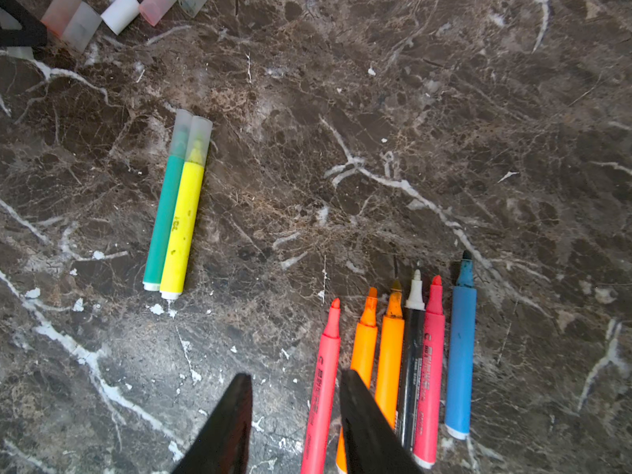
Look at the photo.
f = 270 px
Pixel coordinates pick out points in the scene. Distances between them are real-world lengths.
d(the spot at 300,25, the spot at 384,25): 0.072 m.
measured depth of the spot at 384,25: 0.233 m.
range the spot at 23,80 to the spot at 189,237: 0.202 m.
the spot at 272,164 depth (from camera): 0.216 m.
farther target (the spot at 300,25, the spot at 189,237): The spot at 300,25.
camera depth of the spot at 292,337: 0.205 m.
